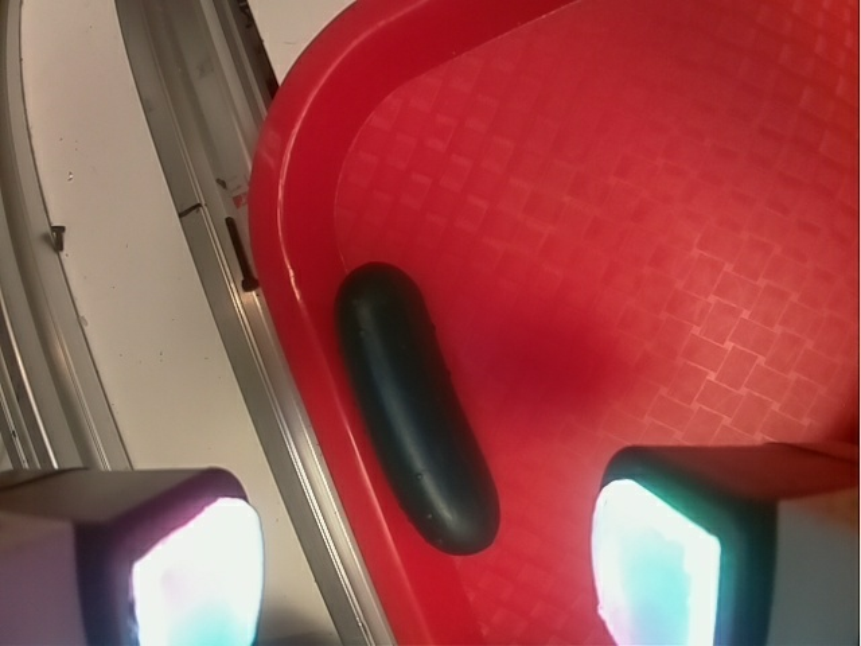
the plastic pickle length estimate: 71 mm.
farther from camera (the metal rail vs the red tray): The metal rail.
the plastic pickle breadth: 22 mm.
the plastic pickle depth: 100 mm.
